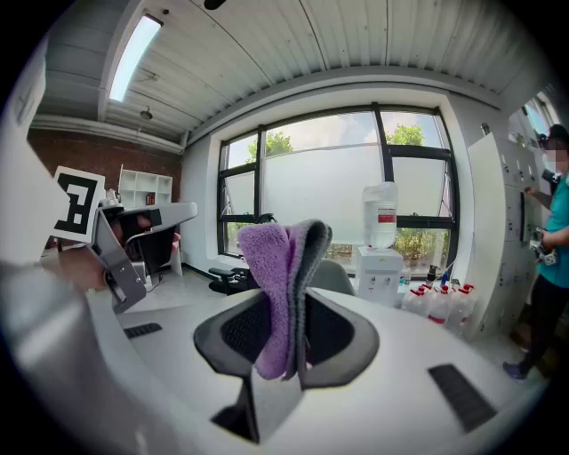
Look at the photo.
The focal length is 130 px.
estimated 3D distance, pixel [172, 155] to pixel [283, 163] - 2.60 m.
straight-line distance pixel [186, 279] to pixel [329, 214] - 2.68 m.
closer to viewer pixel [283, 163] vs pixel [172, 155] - Pixel [283, 163].
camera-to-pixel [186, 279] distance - 2.03 m.
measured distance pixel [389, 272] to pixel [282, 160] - 1.81 m.
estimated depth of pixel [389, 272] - 0.76 m.
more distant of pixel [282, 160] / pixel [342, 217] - Pixel [282, 160].
